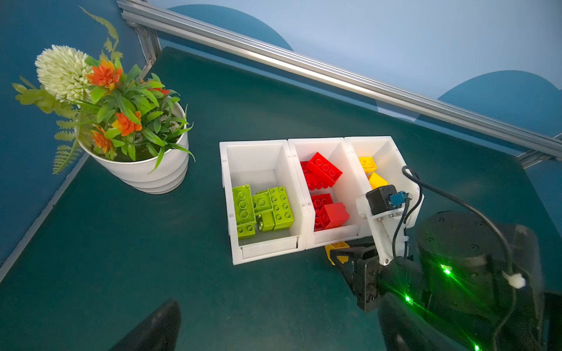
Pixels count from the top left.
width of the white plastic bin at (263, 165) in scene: 11.8 cm
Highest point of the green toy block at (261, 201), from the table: 4.7 cm
